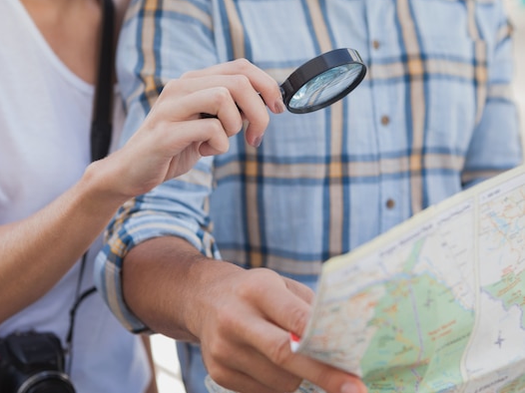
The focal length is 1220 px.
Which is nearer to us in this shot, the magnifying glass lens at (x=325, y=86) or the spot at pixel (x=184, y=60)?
The magnifying glass lens at (x=325, y=86)

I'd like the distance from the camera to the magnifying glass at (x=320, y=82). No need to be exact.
1.0 m

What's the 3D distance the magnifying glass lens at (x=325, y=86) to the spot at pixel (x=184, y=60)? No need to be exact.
0.3 m

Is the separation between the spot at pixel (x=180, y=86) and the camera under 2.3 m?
Yes

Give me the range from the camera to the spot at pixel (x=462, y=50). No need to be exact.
1.5 m

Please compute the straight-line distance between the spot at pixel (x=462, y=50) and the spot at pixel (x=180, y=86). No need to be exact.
0.6 m

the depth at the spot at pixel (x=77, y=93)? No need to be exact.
1.3 m

